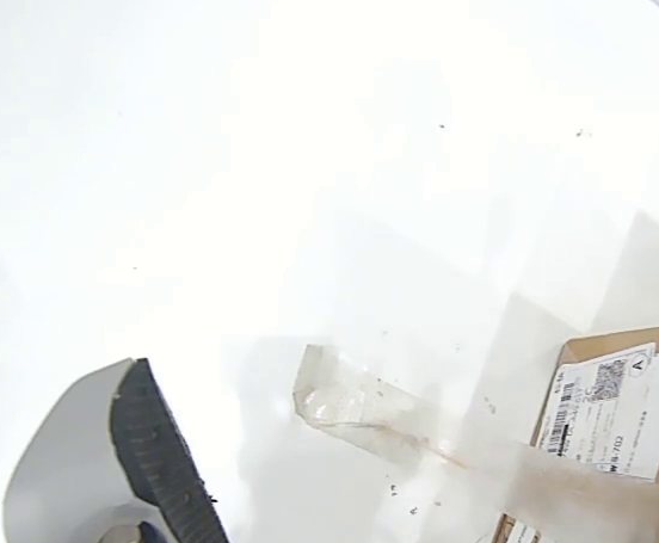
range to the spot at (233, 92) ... 40.3 cm
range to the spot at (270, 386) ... 37.1 cm
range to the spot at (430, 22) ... 43.5 cm
